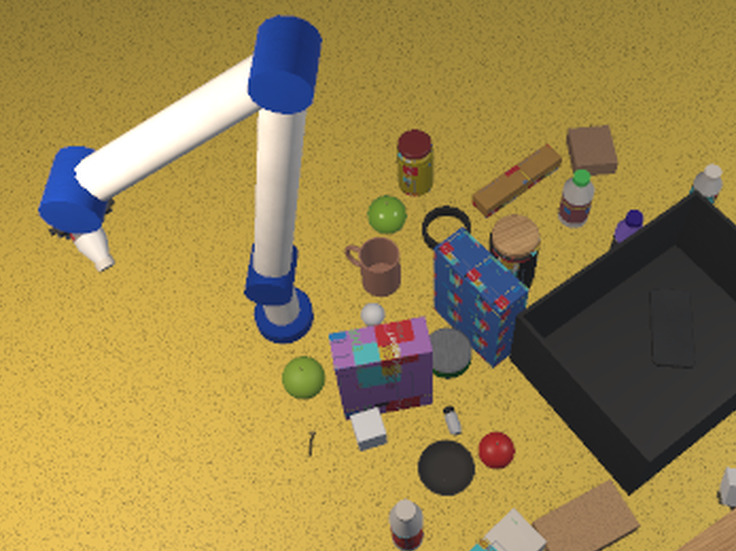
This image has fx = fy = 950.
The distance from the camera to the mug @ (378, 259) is one hundred seventy-five centimetres.
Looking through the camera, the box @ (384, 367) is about one hundred forty-six centimetres away.
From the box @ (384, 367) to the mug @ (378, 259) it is thirty-four centimetres.
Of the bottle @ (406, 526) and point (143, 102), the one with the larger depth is point (143, 102).
